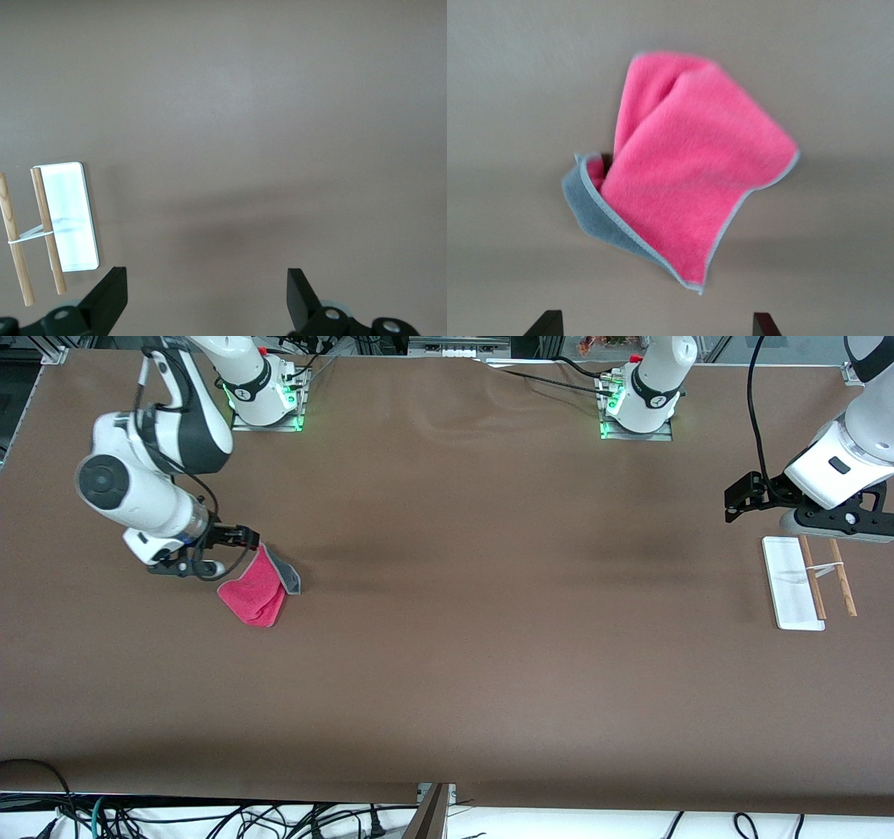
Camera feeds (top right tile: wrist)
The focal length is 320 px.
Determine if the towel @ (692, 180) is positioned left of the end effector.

no

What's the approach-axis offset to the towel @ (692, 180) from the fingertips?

Around 12 centimetres forward.

